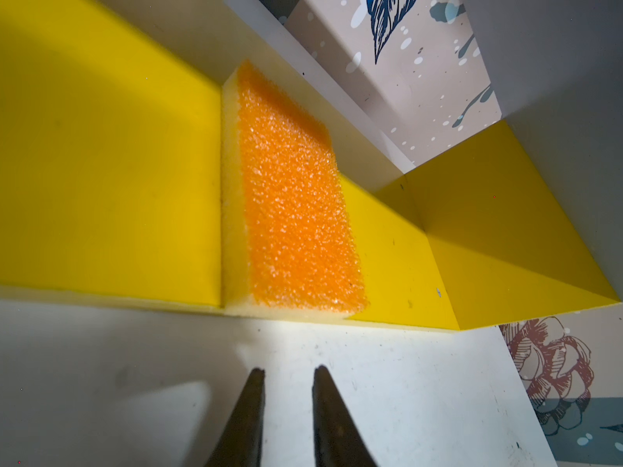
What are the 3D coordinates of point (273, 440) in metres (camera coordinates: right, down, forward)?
(-0.015, 0.076, 0.104)

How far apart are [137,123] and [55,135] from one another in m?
0.027

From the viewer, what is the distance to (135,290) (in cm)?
7.4

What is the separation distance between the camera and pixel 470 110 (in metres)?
0.510

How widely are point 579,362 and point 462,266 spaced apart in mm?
390

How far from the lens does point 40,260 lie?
6.0 cm

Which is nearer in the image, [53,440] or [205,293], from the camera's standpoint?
[53,440]

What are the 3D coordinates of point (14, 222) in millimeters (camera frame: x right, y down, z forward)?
(-73, -2, 58)

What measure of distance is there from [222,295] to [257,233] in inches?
1.00

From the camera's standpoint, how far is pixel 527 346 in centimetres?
55.8

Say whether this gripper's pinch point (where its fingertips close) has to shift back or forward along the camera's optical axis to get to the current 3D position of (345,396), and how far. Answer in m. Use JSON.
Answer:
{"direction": "forward", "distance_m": 0.050}

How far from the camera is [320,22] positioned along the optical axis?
329 mm

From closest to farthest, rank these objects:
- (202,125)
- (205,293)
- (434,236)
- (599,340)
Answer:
(205,293) → (202,125) → (434,236) → (599,340)

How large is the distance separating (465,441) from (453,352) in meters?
0.079

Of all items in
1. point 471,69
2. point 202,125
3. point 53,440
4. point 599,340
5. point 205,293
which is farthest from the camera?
point 599,340

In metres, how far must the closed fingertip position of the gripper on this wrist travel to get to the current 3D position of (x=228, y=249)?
0.049

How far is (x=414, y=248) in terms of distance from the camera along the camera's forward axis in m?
0.291

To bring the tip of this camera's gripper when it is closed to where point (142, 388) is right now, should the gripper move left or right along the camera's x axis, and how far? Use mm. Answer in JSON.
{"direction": "left", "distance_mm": 42}

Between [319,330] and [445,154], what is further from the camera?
[445,154]

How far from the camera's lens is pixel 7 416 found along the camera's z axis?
2.17 inches

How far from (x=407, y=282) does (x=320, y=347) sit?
126 millimetres

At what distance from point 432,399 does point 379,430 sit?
8.7cm

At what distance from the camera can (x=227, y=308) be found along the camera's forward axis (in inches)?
3.69

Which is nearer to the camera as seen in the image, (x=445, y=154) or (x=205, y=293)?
(x=205, y=293)

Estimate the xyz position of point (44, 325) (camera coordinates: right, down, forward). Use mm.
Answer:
(-71, 23, 64)

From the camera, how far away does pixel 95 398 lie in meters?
0.068

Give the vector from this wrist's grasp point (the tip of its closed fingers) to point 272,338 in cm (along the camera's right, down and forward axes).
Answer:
(-0.9, -0.4, 2.7)
